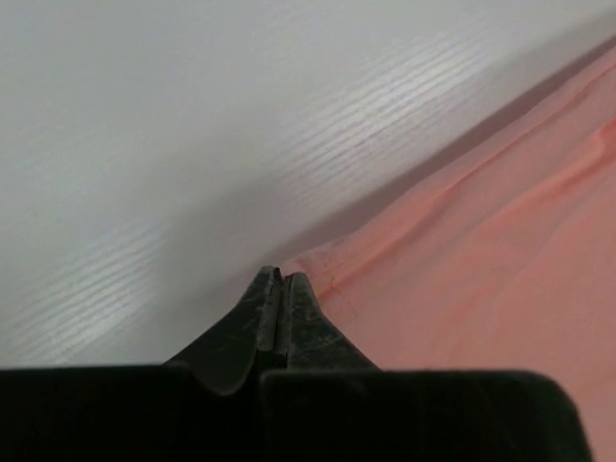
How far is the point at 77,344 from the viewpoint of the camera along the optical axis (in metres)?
0.218

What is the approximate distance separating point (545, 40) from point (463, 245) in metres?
0.120

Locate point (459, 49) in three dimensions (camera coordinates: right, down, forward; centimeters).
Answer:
(7.8, -9.3, 25.6)

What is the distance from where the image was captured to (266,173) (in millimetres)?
235

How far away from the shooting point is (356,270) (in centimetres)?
24.6

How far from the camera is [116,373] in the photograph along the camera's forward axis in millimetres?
34

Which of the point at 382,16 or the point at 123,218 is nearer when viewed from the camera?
the point at 123,218

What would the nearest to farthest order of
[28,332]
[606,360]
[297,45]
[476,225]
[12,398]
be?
[12,398], [28,332], [297,45], [476,225], [606,360]

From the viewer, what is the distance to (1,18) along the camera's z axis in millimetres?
209

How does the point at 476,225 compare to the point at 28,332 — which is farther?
the point at 476,225

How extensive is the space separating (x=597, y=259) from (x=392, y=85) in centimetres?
15.1

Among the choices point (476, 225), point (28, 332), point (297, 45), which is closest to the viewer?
point (28, 332)

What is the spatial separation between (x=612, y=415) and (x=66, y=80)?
0.331m

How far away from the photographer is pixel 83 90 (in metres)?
0.217

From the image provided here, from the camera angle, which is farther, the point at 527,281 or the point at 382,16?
the point at 527,281

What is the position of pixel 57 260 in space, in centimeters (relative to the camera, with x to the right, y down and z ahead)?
(-10.8, 1.3, 21.5)

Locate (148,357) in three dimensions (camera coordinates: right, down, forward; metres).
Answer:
(-0.071, 0.056, 0.224)

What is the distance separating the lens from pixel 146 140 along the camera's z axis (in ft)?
0.731

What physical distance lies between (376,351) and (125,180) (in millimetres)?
145

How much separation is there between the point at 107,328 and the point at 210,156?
8.9cm

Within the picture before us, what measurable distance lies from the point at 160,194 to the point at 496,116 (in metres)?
0.174

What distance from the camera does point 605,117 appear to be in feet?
0.897

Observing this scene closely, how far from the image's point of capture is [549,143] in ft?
0.874
